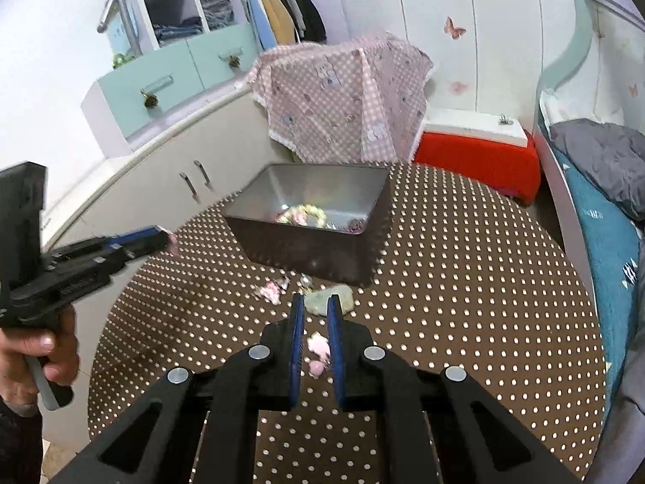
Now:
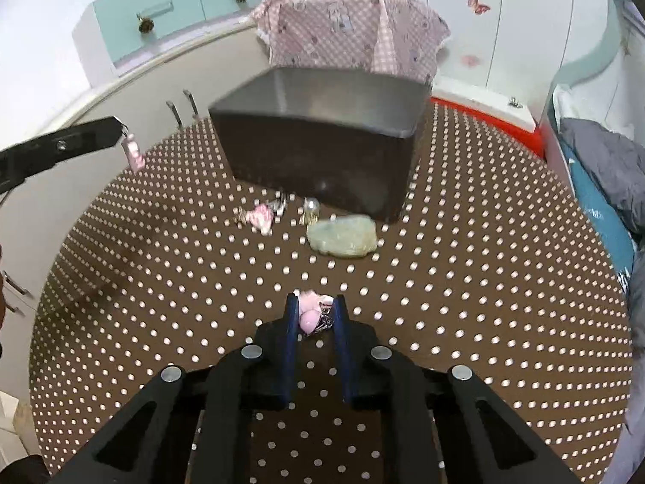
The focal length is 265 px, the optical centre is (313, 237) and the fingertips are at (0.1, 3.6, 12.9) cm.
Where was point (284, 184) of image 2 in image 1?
[287, 263]
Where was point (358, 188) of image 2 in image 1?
[337, 265]
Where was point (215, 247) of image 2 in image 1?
[240, 315]
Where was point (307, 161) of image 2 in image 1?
[301, 247]
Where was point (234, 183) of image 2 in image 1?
[249, 264]
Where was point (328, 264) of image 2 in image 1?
[320, 322]
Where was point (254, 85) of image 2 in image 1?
[254, 184]
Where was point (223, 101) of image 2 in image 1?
[232, 204]
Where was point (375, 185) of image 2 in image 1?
[347, 263]
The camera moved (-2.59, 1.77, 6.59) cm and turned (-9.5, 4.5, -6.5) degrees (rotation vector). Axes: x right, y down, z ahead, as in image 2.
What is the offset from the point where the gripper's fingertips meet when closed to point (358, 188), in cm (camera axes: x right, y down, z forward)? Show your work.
In image 1: (337, 265)
Lens distortion: small
With the camera's turn undone = (337, 265) rotated by (9.5, -4.5, 6.5) degrees = (315, 222)
Disparity in x = 315 - 358 = -43 px
Pixels from centre = 315 - 313 = 2 px
Depth = (focal length * move right - pixels from centre * move ahead) / disparity = (265 * (-2.59) - 2 * 6.59) / (-43) = (-686.35 - 13.18) / (-43) = -699.53 / (-43) = 16.3 cm
Right of the camera = (x - centre x) * depth / focal length = (358 - 313) * 16.3 / 265 = 2.8 cm
Down from the camera = (y - centre y) * depth / focal length = (188 - 237) * 16.3 / 265 = -3.0 cm
From the fingertips = (right, down, depth) - fingertips = (2.8, -3.0, 16.3) - (0.1, 3.6, 12.9) = (2.7, -6.6, 3.4) cm
Between the fingers? no
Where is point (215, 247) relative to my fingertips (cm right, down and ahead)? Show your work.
In image 1: (240, 315)
Lens distortion: too large to triangulate
Estimated depth ~ 17.1 cm
Right of the camera ~ -6.6 cm
Down from the camera ~ 0.7 cm
From the fingertips = (right, down, depth) - fingertips = (-6.6, 0.7, 17.1) - (0.1, 3.6, 12.9) = (-6.7, -2.9, 4.2) cm
Between the fingers? no
